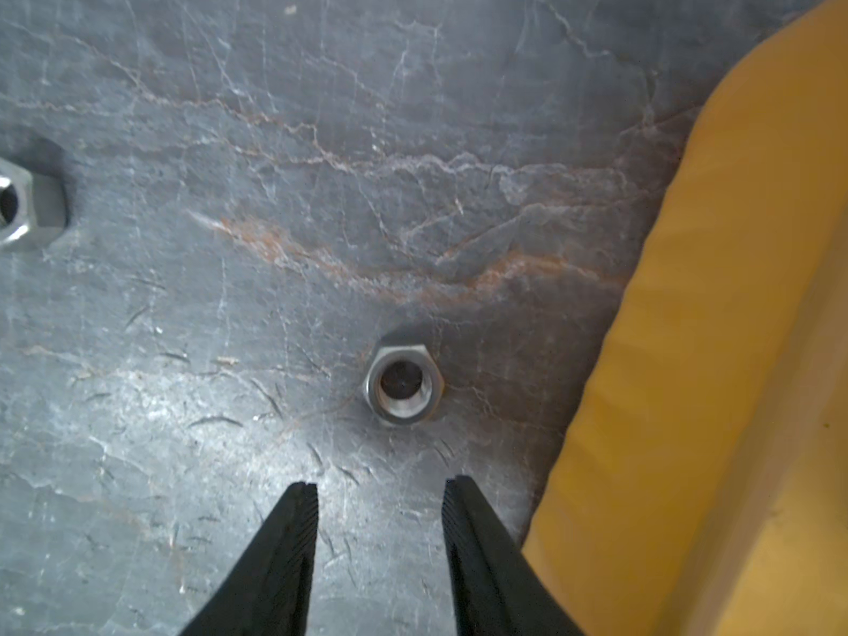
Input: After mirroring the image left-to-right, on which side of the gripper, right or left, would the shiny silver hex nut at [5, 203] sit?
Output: Right.
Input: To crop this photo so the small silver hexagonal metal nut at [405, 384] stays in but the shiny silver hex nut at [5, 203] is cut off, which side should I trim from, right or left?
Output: Left.
